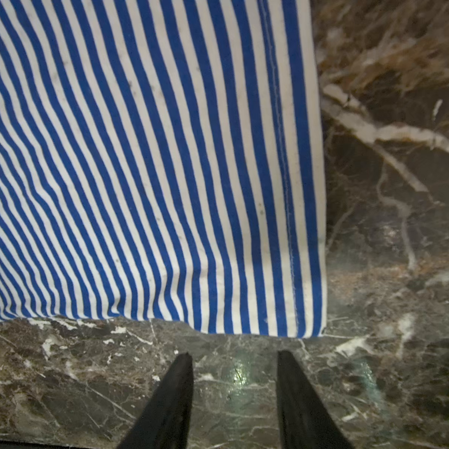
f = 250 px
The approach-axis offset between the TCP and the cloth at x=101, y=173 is 0.065 meters.
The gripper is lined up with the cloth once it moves 0.070 meters to the left and 0.050 meters up.
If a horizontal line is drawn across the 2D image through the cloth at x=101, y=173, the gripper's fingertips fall below it.
